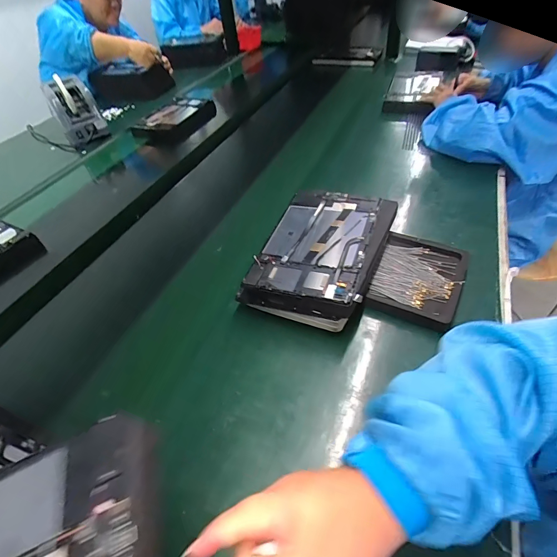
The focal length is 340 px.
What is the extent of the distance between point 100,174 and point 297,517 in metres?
1.190

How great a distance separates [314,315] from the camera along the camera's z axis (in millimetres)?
450

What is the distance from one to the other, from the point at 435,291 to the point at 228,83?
2.011 m

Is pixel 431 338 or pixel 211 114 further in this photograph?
pixel 211 114

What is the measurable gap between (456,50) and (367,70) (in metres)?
0.346

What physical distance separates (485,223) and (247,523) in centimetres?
57.8

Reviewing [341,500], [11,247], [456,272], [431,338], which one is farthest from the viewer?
[11,247]

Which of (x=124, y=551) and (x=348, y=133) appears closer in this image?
(x=124, y=551)

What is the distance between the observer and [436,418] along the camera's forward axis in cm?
21.0

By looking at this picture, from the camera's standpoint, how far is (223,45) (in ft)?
5.626

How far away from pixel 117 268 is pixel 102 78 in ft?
3.697

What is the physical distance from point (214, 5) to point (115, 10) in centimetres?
123.8

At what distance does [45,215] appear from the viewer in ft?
3.529

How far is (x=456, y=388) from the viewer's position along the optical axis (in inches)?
9.07

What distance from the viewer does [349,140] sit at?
1184 millimetres

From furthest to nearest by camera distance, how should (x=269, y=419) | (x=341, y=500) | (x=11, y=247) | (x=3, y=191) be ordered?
(x=3, y=191) → (x=11, y=247) → (x=269, y=419) → (x=341, y=500)

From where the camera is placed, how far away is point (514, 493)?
0.206 m

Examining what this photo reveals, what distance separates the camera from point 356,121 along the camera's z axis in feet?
3.594

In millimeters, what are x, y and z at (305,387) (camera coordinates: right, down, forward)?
(33, 135, 423)

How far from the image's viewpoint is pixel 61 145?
103.0 cm

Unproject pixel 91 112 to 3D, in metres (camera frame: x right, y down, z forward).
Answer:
(-0.543, -0.482, 0.994)

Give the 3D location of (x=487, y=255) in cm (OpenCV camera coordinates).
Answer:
(32.3, -3.6, 53.0)

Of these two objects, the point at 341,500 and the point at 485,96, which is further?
the point at 485,96
